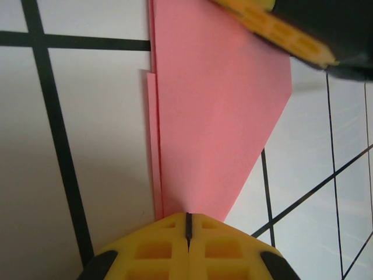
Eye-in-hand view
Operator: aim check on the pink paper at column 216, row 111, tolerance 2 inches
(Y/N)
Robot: Y
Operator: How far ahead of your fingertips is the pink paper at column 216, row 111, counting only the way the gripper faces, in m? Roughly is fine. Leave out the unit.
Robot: 0.03
